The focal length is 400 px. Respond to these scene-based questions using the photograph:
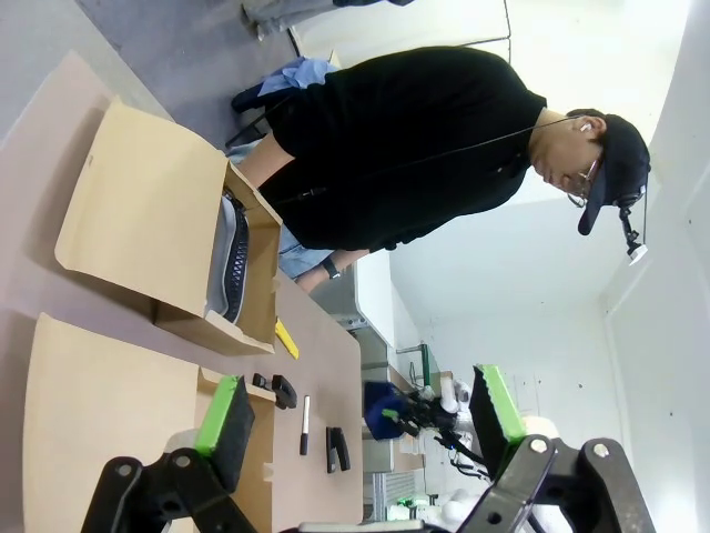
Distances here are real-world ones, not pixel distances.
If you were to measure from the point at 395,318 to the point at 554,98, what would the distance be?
7.097ft

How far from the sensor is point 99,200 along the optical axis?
1.205 ft

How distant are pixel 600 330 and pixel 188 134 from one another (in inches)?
160.22

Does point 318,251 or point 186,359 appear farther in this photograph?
point 318,251

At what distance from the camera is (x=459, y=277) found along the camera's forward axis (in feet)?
12.234

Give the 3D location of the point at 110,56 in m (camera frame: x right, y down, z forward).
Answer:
(-0.976, -0.863, 1.229)

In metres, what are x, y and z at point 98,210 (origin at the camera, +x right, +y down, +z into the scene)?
(-0.272, -0.066, 0.363)

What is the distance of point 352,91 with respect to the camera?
0.705m

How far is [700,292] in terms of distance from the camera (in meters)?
2.137

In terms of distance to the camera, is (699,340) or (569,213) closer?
(699,340)

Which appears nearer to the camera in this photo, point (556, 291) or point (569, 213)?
point (569, 213)

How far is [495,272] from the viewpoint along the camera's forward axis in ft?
11.960

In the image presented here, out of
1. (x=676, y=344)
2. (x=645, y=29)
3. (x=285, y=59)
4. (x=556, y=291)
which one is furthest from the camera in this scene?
(x=556, y=291)

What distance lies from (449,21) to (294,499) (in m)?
3.046

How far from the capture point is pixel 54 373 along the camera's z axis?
27.1 centimetres

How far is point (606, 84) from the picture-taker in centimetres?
247.8

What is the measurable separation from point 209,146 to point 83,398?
0.369m

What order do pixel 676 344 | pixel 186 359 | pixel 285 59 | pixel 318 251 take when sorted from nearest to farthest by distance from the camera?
pixel 186 359 → pixel 318 251 → pixel 676 344 → pixel 285 59

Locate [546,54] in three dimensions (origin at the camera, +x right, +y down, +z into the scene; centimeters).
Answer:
(142.1, -161.2, 244.5)

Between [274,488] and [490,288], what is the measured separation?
347.2 cm

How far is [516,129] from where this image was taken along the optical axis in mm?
693

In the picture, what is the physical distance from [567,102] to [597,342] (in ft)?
7.417

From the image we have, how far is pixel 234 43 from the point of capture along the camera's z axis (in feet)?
7.300
